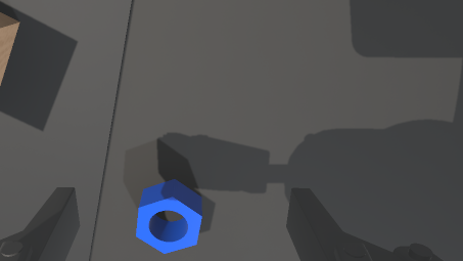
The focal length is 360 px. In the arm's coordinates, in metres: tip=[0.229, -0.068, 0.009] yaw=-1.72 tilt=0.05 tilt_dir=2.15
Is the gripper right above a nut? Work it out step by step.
Nut: pixel (165, 229)
Where the gripper would land: (188, 124)
Offset right in the picture: about -0.012 m
Offset up in the picture: about -0.059 m
Picture right, in the arm's axes = (cos(yaw), sin(yaw)) = (cos(-1.72), sin(-1.72)) = (-0.149, -0.989)
Picture up, in the arm's axes = (-sin(yaw), cos(yaw)) = (0.989, -0.149)
Move = offset right * picture right + offset up * picture up = -0.012 * (-0.149, -0.989) + (-0.059) * (0.989, -0.149) = (-0.057, 0.021) m
New position = tip + move = (0.229, -0.068) + (-0.057, 0.021) = (0.172, -0.047) m
Length of the move = sqrt((-0.057)^2 + 0.021^2) = 0.061 m
Lined up (within 0.02 m)? 0.061 >= 0.02, so no
